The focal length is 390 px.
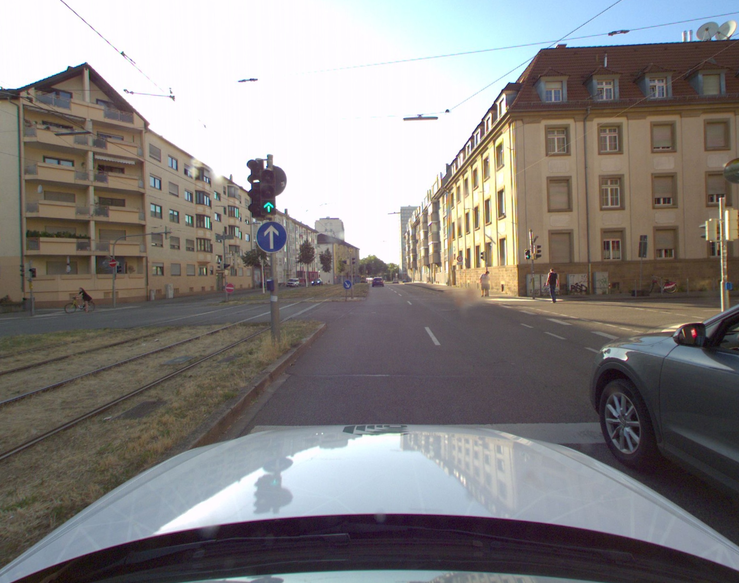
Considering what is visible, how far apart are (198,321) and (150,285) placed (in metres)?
26.5

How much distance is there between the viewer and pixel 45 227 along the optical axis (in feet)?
101

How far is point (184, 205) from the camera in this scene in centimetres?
4295

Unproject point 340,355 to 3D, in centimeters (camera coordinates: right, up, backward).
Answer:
(-55, -120, -750)

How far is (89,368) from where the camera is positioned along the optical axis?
6.87m

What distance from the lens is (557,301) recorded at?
19.9m

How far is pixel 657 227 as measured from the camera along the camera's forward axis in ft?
80.6

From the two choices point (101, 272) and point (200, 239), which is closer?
point (101, 272)

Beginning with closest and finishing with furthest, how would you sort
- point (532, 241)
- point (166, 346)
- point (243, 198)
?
1. point (166, 346)
2. point (532, 241)
3. point (243, 198)

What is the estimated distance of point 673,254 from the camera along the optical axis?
986 inches

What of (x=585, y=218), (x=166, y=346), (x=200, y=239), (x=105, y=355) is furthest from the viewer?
(x=200, y=239)

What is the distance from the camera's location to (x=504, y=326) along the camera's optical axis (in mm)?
11304

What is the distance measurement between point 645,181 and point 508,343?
74.0 ft

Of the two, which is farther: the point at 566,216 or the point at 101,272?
the point at 101,272

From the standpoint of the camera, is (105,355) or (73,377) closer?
(73,377)

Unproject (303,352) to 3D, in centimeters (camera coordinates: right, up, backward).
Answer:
(-132, -120, -792)

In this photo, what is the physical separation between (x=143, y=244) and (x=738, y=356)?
39480 millimetres

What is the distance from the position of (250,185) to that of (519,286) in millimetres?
21176

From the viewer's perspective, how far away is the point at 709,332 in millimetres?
2495

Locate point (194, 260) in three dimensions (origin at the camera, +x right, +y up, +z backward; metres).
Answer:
(-20.08, 3.59, -44.87)

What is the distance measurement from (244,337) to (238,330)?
1.73 m

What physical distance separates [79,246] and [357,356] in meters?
32.5

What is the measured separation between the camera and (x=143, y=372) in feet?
21.3
